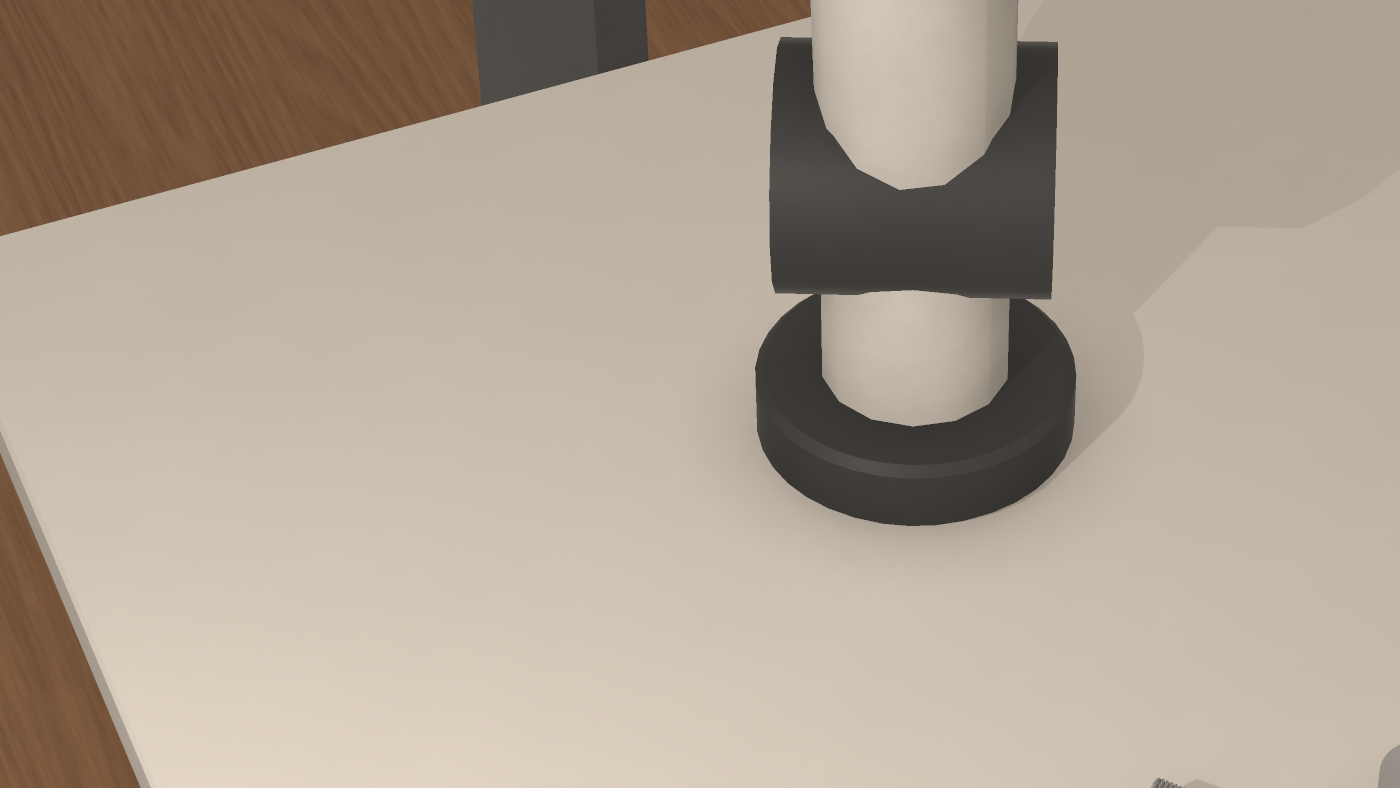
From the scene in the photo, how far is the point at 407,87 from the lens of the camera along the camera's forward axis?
3.246 m

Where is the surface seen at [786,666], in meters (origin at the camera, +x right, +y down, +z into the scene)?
(0.036, 0.112, 1.572)

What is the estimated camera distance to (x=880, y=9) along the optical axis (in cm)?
145.9

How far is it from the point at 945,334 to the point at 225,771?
0.349m

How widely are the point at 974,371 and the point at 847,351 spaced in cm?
5.5

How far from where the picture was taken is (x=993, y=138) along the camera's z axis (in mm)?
1535

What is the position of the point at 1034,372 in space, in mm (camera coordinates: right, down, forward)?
(145, -9, 1653)

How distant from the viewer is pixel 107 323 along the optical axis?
1.756m

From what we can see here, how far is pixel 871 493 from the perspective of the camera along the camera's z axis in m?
1.620

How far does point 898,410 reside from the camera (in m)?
1.626

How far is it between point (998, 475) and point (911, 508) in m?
0.039

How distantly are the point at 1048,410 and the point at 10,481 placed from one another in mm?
1417

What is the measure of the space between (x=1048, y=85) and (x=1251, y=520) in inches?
8.64

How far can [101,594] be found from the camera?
5.310 ft

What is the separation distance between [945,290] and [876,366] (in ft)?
0.177

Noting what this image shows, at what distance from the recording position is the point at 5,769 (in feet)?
8.703

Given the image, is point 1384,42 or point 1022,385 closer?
point 1022,385

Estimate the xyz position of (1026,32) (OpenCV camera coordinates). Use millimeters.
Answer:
(163, -180, 1905)

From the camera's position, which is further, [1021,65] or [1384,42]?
[1384,42]

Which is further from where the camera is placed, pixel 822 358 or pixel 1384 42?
pixel 1384 42

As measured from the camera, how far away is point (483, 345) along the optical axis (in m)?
1.735
